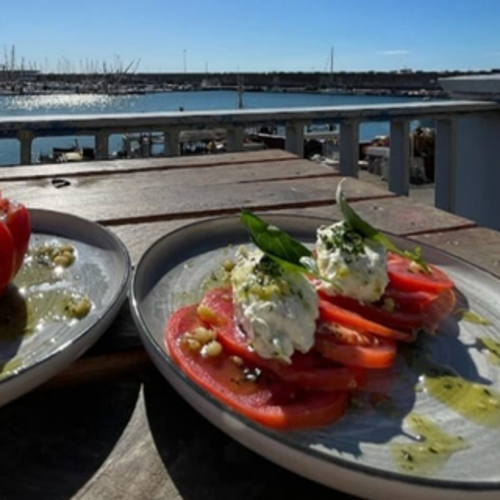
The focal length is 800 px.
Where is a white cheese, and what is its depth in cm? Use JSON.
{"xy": [274, 307], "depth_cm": 37.4}
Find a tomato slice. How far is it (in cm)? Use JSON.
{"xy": [250, 392], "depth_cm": 36.0}
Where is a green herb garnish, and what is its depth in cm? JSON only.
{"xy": [282, 246], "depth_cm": 38.6}
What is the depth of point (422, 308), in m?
0.442
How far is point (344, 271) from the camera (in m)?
0.421
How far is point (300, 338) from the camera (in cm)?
37.4
